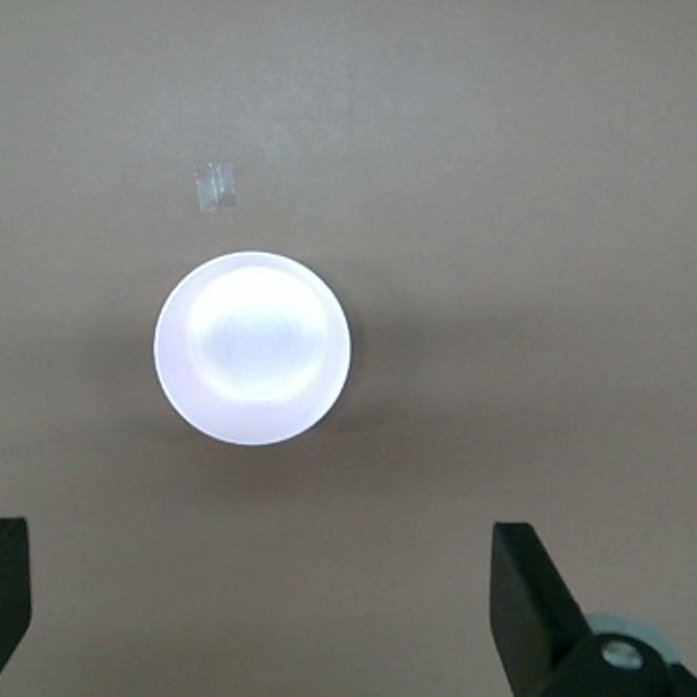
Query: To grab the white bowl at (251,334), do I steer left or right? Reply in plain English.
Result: The white bowl at (251,334) lies to the gripper's left.
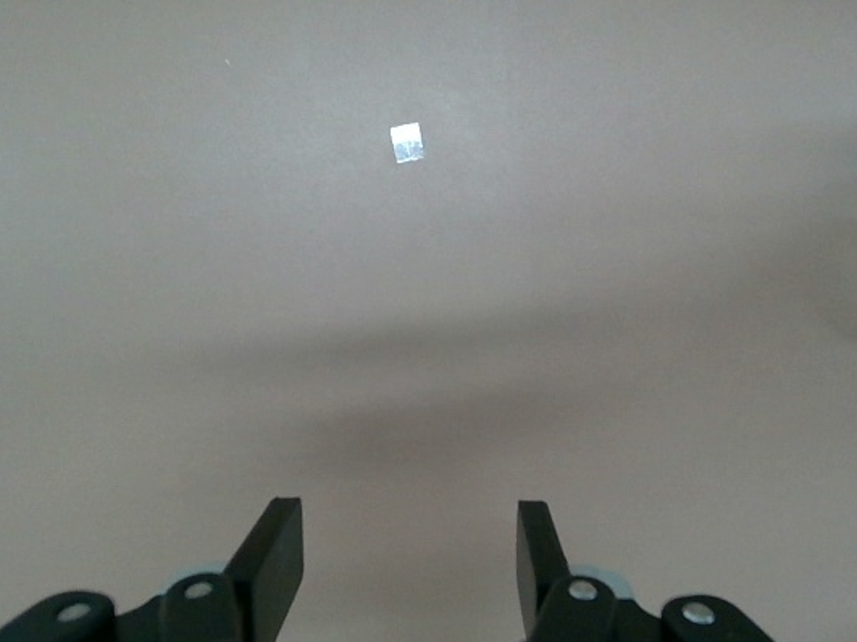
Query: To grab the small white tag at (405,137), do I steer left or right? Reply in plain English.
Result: The small white tag at (405,137) lies to the gripper's left.
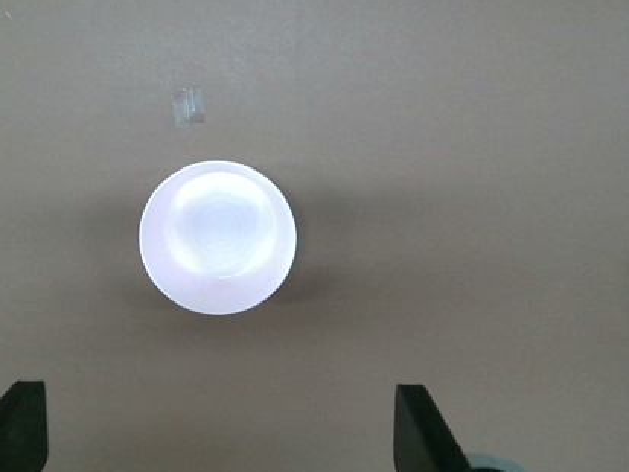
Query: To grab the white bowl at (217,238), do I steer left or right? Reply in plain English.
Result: The white bowl at (217,238) lies to the gripper's left.
